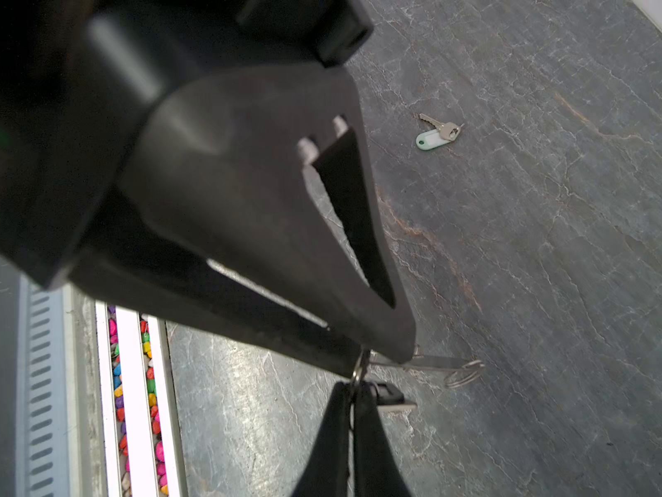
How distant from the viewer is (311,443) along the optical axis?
6.9 centimetres

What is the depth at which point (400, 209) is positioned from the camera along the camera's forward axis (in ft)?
0.997

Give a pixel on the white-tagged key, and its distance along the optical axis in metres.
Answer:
(437, 133), 0.324 metres

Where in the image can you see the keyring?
[434, 361]

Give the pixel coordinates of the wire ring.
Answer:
[358, 367]

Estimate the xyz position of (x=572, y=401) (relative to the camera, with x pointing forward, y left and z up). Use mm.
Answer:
(242, -219, -130)

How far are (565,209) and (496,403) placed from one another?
20.8 centimetres

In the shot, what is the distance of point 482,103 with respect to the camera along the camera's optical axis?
33.5 cm

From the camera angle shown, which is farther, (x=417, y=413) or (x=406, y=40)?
(x=406, y=40)

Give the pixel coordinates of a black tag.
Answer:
[387,394]

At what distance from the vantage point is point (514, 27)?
36.6 cm

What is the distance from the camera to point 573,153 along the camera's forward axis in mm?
307

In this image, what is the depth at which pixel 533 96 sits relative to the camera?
1.092ft

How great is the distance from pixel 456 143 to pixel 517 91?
0.375ft

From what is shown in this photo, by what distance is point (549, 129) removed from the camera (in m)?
0.318

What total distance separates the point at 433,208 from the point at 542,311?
0.142 meters

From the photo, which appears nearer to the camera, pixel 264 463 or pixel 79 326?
pixel 264 463

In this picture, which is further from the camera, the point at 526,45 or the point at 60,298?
the point at 526,45

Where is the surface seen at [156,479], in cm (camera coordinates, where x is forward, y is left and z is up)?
(25.8, 15.0, -18.6)

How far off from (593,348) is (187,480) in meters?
0.383

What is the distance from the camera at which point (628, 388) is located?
241 mm
